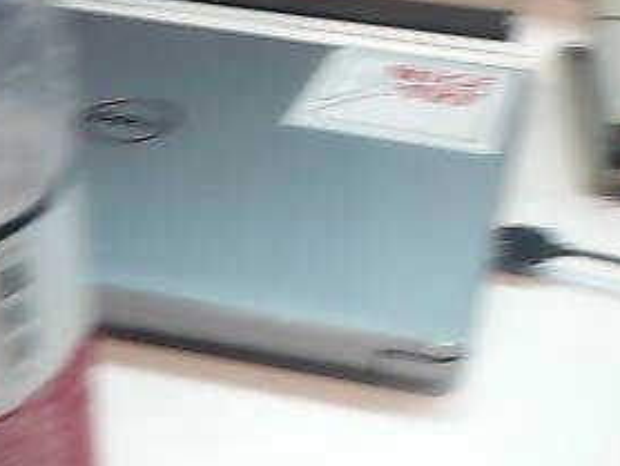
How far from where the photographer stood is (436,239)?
35.5 centimetres

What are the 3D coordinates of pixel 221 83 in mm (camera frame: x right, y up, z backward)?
(-39, 67, -460)

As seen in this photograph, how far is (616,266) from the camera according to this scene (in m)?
0.382

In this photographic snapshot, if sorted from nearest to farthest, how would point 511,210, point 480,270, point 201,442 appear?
point 201,442 → point 480,270 → point 511,210

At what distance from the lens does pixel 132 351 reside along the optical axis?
0.337 meters

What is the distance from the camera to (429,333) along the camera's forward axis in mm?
310

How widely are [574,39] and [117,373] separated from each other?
1.180ft

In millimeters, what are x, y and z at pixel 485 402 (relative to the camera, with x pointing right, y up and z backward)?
(55, -54, -317)

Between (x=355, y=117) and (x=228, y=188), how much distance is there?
0.261 ft

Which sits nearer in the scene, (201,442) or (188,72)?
(201,442)

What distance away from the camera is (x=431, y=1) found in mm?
631

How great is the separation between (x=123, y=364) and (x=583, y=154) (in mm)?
235

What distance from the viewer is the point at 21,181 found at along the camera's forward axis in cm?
16.4

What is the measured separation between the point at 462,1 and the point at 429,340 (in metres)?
0.371

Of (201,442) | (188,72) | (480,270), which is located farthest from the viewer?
(188,72)

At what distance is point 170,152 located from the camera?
0.403 meters

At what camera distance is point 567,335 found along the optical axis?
1.137 feet

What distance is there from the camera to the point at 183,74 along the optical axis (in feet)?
1.537

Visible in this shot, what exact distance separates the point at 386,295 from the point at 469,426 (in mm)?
50

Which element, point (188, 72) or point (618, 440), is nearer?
point (618, 440)

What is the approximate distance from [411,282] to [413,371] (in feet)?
0.109

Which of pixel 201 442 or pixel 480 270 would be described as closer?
pixel 201 442

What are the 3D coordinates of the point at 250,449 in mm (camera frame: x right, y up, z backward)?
(-17, -64, -298)
